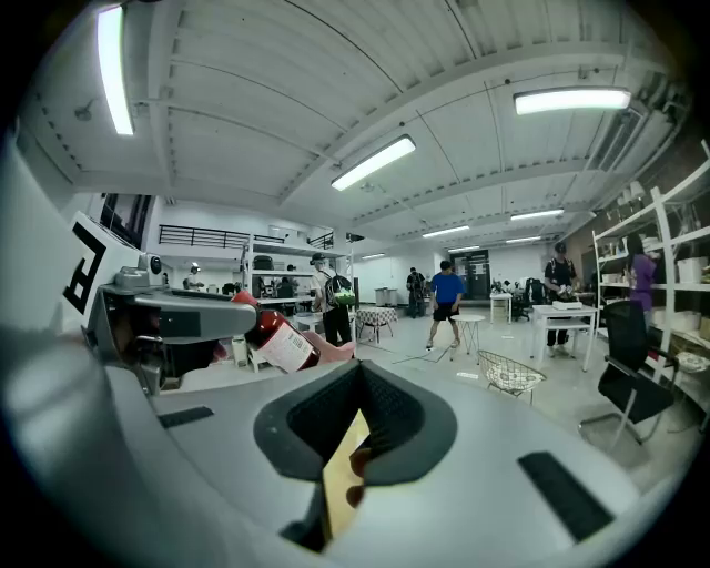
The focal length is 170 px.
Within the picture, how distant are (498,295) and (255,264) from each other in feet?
18.995

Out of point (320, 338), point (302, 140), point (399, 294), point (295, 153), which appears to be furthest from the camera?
point (399, 294)

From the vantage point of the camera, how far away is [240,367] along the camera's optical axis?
2.089 m

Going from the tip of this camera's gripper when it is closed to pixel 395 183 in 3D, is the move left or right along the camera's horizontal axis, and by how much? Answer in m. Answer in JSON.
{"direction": "right", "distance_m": 0.648}

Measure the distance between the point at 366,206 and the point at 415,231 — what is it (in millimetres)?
2290

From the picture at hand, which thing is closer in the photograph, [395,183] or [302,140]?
[302,140]

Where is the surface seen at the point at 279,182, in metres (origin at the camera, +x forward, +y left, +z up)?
(2.470, 1.361, 1.657)

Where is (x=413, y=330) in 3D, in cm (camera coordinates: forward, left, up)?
(409.4, -139.0, -129.1)

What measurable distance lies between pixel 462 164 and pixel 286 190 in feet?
9.586

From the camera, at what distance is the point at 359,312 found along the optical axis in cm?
373.2

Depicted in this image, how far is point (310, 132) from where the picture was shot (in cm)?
153.0

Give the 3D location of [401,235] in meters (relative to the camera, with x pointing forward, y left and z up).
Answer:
(5.337, -1.383, 1.449)

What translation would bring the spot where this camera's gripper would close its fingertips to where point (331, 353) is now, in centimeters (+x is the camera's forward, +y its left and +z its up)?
(126.0, 23.3, -58.2)

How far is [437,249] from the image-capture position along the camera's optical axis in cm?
535.3

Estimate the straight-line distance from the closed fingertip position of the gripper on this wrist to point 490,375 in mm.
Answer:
1492

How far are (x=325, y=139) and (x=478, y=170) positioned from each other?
234.0cm

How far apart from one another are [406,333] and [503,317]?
10.598 ft

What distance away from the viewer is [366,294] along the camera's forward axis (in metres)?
6.030

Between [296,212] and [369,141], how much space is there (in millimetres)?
2263

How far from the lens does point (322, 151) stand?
1812 millimetres

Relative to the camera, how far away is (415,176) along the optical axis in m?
2.455

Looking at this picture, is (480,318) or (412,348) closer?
(480,318)

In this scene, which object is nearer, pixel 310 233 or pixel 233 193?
pixel 233 193

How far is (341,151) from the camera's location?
1.651 metres

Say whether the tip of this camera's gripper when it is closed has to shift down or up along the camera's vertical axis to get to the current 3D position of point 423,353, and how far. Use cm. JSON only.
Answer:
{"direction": "down", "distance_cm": 121.3}

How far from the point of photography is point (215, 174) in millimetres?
1925

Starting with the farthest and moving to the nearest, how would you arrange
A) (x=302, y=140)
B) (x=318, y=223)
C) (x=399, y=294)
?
(x=399, y=294) → (x=318, y=223) → (x=302, y=140)
